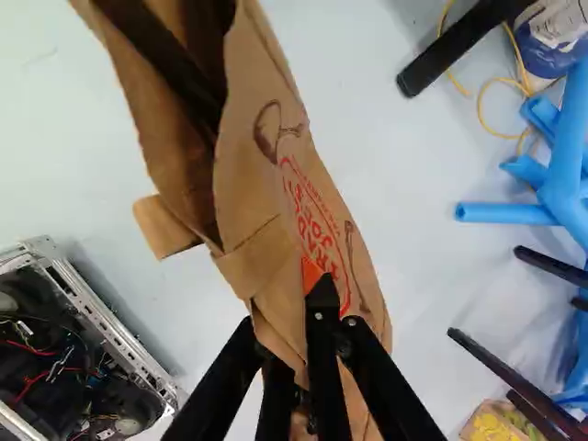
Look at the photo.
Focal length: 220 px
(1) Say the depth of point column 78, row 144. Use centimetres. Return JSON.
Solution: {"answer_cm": 47.3}
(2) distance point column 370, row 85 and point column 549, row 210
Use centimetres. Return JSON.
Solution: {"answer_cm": 56.0}
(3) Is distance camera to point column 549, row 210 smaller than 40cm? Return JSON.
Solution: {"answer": false}
